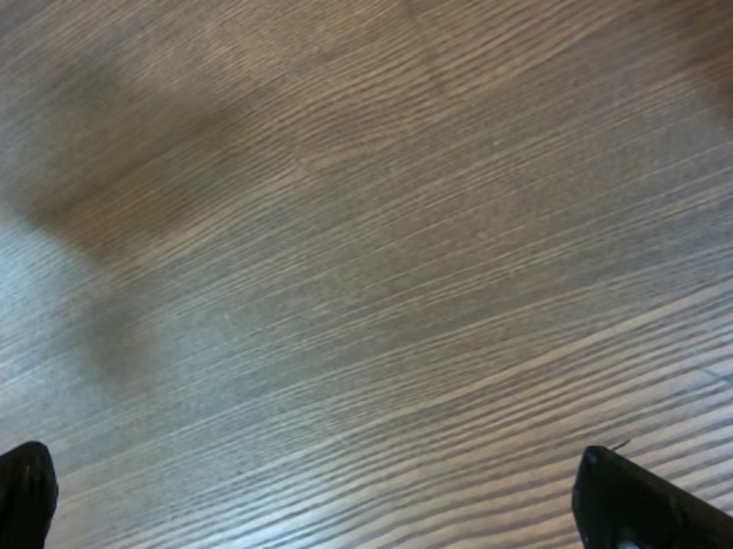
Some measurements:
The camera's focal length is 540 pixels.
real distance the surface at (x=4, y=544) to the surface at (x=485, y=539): 242 millimetres
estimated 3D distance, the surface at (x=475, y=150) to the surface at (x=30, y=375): 272 millimetres
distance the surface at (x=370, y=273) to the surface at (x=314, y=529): 139 millimetres
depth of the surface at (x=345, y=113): 257 millimetres
